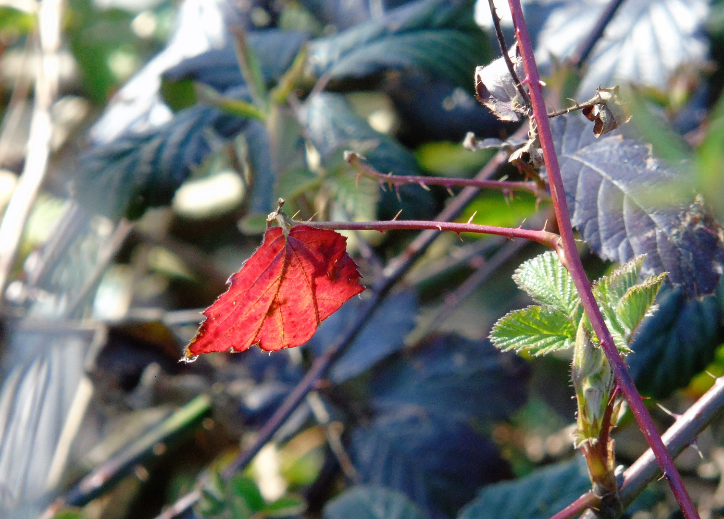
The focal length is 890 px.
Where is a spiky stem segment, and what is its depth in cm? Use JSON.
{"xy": [443, 180], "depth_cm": 20.4}
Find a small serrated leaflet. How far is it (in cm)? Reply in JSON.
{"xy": [280, 293], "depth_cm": 18.6}
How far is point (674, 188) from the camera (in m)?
0.210
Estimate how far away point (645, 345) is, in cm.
27.3
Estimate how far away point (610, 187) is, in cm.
22.3
